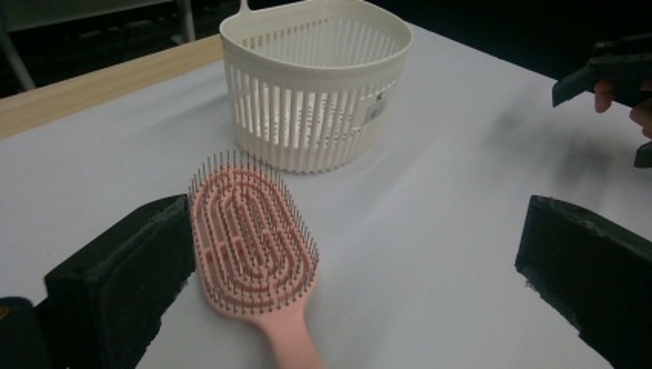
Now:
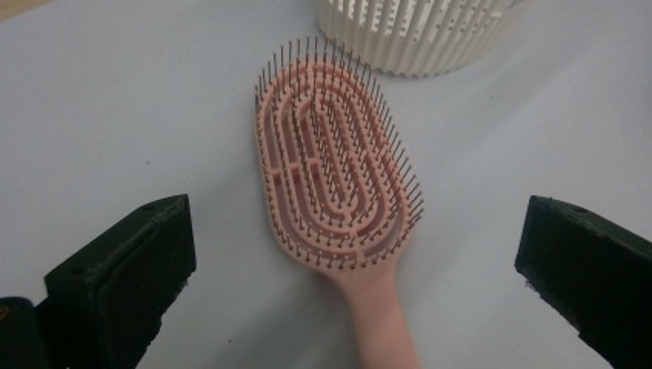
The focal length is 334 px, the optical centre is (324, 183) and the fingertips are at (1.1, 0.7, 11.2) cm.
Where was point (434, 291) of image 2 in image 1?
[339, 326]
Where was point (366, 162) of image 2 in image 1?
[278, 235]
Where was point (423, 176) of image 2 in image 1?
[322, 241]
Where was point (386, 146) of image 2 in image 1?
[293, 223]
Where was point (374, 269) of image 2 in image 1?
[287, 309]
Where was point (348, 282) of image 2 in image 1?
[267, 322]
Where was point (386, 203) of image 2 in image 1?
[295, 262]
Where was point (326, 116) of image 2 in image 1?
[245, 205]
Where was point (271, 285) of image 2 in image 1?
[206, 342]
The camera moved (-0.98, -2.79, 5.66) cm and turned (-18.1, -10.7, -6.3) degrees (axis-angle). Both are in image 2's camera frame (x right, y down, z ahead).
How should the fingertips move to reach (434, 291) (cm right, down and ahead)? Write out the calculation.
Same point in image 1: (339, 326)
Lens distortion: small
Without the rotation = (339, 326) rotated by (18.1, 10.7, 6.3) degrees = (390, 218)
Shift in y = 218 - 291 = -73 px
Pixels from centre = 218 - 183 = 35 px
Depth = (focal length * move down - pixels from centre * move ahead) / shift = (334 * (-2.79) - 35 * 5.66) / (-73) = (-931.86 - 198.1) / (-73) = -1129.96 / (-73) = 15.5 cm
Right of the camera = (x - centre x) * depth / focal length = (434 - 324) * 15.5 / 334 = 5.1 cm
Down from the camera = (y - centre y) * depth / focal length = (291 - 183) * 15.5 / 334 = 5.0 cm
From the fingertips = (right, down, depth) - fingertips = (5.1, 5.0, 15.5) - (1.1, 0.7, 11.2) = (4.0, 4.3, 4.3) cm
Would closing now pinch that exact spot? no
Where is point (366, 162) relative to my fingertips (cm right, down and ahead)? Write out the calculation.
Same point in image 1: (278, 235)
Lens distortion: small
Without the rotation = (278, 235) rotated by (18.1, 10.7, 6.3) degrees = (341, 127)
Shift in y = 127 - 162 = -35 px
Pixels from centre = 127 - 183 = -56 px
Depth = (focal length * move down - pixels from centre * move ahead) / shift = (334 * (-2.79) - (-56) * 5.66) / (-35) = (-931.86 - (-316.96)) / (-35) = -614.9 / (-35) = 17.6 cm
Right of the camera = (x - centre x) * depth / focal length = (366 - 324) * 17.6 / 334 = 2.2 cm
Down from the camera = (y - centre y) * depth / focal length = (162 - 183) * 17.6 / 334 = -1.1 cm
From the fingertips = (right, down, depth) - fingertips = (2.2, -1.1, 17.6) - (1.1, 0.7, 11.2) = (1.1, -1.8, 6.4) cm
Would closing now pinch that exact spot? no
